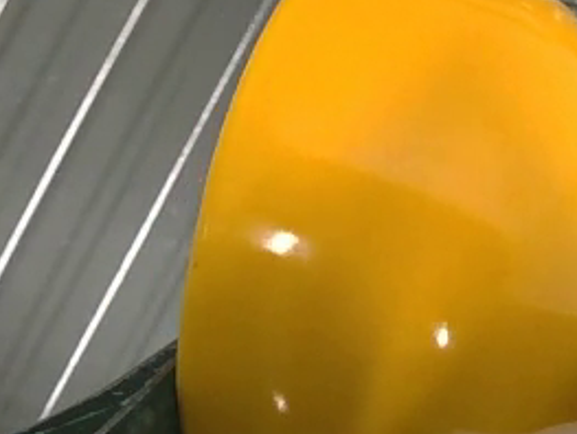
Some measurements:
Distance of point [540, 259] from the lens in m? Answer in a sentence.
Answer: The depth is 0.111 m.
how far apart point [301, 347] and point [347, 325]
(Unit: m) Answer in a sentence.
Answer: It comes to 0.006 m.
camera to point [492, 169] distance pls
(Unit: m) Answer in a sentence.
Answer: Point [492, 169] sits about 0.110 m away.
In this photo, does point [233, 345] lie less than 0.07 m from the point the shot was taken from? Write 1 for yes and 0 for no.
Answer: 0
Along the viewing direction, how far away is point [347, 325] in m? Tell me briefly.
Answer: Approximately 0.107 m.
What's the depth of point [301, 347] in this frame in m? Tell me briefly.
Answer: Roughly 0.108 m.
